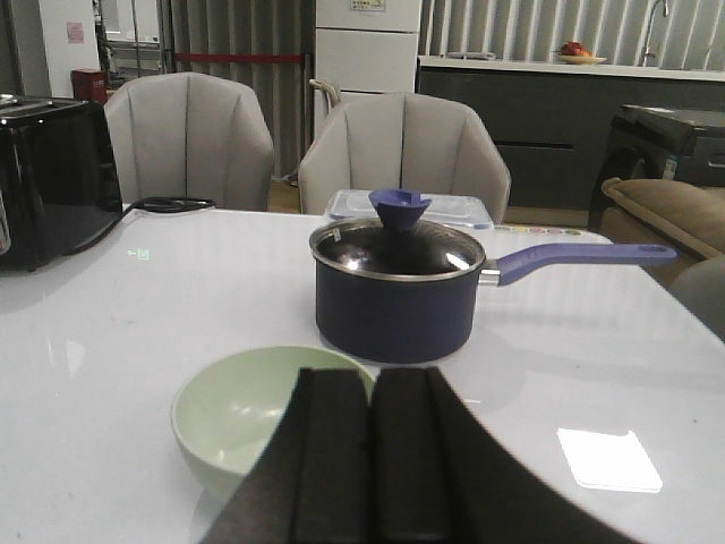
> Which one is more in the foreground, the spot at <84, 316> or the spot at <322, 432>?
the spot at <322, 432>
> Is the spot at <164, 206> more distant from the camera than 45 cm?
yes
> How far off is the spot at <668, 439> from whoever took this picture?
43.8 cm
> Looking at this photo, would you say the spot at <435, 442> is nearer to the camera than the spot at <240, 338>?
yes
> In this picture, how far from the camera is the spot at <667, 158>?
181.0 cm
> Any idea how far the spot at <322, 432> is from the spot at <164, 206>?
89.1 cm
